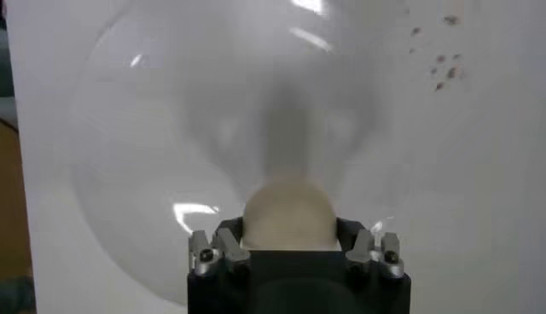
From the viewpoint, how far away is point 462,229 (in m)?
0.310

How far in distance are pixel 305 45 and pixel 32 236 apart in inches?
13.10

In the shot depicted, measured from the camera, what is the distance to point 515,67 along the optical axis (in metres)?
0.304

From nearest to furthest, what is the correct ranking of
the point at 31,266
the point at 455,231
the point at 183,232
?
the point at 183,232 → the point at 455,231 → the point at 31,266

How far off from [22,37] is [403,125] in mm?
390

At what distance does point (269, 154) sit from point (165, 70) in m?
0.129

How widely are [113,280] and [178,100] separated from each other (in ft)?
0.645

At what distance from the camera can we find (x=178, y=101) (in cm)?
27.4

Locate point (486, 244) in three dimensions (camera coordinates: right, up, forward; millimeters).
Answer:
(237, -97, 312)

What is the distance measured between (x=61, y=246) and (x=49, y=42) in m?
0.202

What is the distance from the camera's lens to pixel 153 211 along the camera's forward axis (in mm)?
279

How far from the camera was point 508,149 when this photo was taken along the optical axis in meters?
0.309

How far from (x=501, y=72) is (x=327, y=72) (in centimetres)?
19.6

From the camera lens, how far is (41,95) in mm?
271

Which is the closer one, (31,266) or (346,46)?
(346,46)

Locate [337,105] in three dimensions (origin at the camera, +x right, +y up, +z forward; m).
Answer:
(0.063, 0.054, 0.288)

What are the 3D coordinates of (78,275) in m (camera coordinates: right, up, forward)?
(-0.202, -0.119, 0.282)

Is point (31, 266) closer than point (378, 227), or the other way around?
point (378, 227)

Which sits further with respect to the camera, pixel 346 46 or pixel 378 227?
pixel 378 227

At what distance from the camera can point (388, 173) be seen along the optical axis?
11.73 inches

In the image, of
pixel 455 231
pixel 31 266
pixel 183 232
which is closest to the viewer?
pixel 183 232

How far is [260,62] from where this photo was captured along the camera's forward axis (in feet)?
0.911

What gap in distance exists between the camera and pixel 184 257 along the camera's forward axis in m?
0.284
